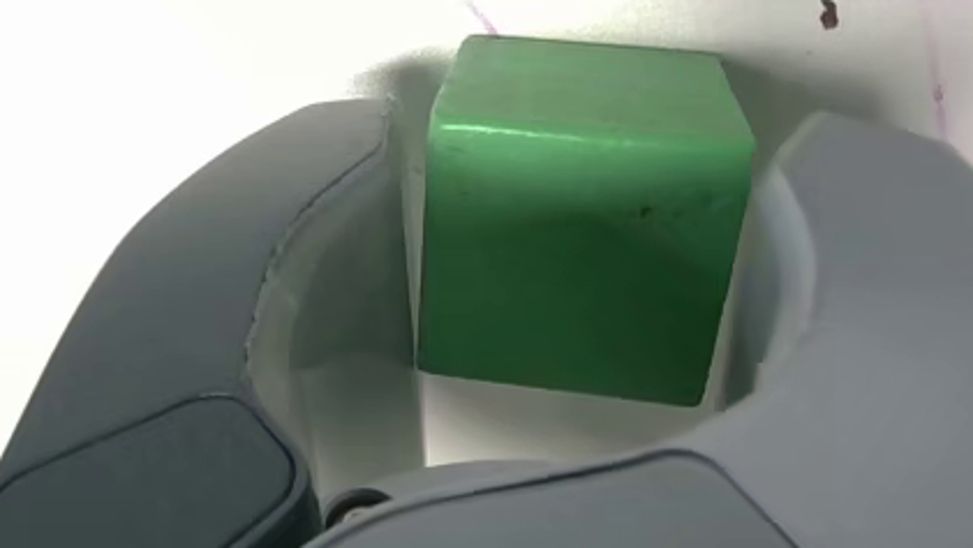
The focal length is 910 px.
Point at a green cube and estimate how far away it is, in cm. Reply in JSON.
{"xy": [588, 165], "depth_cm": 10.9}
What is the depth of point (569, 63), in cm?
13.3
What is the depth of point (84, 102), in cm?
16.7
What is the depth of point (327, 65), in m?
0.155
